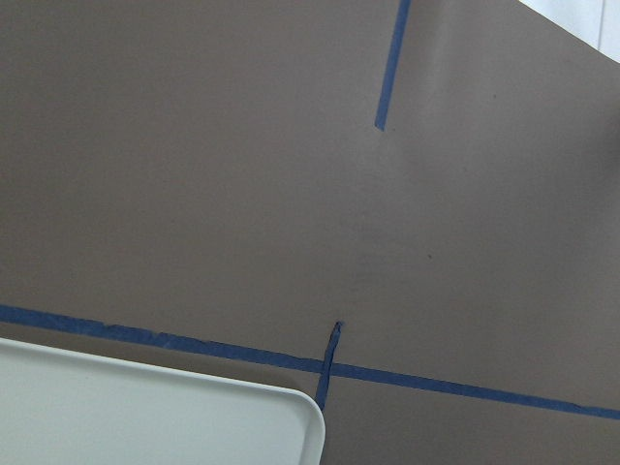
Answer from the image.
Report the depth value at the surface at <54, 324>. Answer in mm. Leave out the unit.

285

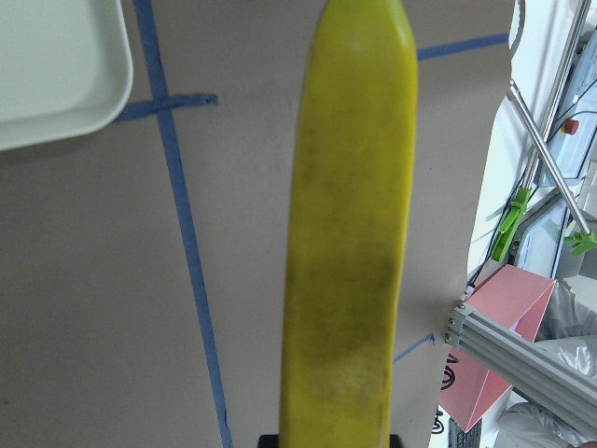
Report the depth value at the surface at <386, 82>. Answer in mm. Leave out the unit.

94

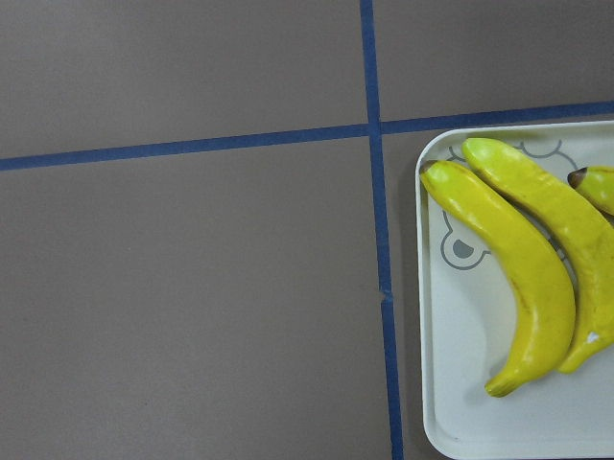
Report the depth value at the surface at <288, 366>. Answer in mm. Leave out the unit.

380

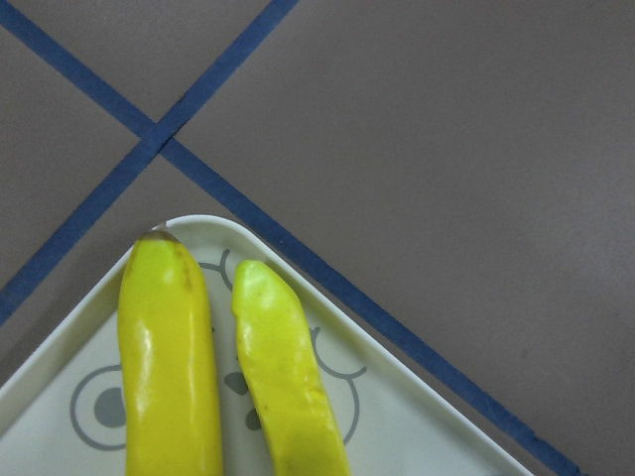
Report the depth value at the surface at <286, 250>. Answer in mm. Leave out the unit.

217

